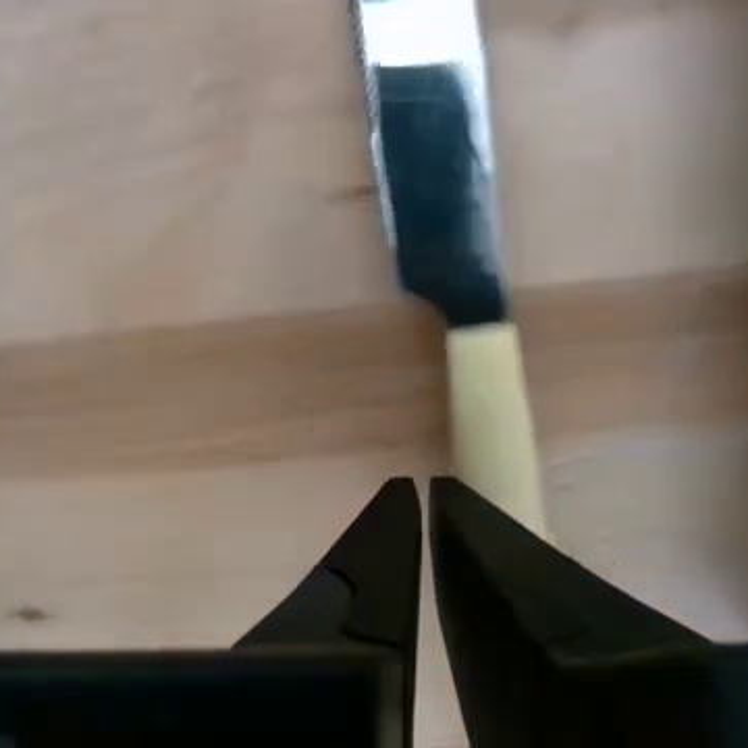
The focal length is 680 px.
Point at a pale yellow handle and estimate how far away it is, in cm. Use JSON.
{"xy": [497, 460], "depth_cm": 11.6}
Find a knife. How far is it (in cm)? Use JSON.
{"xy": [418, 34], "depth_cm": 9.6}
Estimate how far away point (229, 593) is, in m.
0.136
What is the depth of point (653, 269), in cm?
10.8
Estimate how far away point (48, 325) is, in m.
0.117
